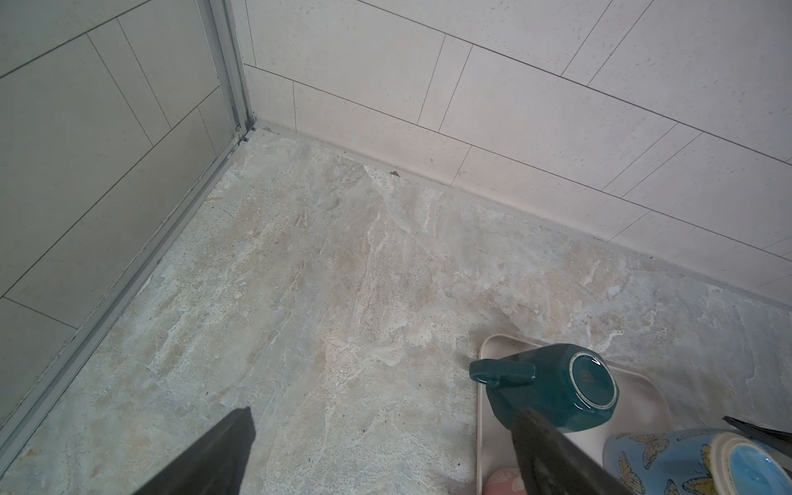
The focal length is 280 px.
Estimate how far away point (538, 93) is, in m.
0.39
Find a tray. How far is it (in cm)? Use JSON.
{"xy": [642, 413], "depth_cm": 37.1}
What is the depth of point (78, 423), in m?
0.26
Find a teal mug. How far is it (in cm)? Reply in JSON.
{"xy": [557, 380], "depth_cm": 25.4}
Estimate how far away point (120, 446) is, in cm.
25.5
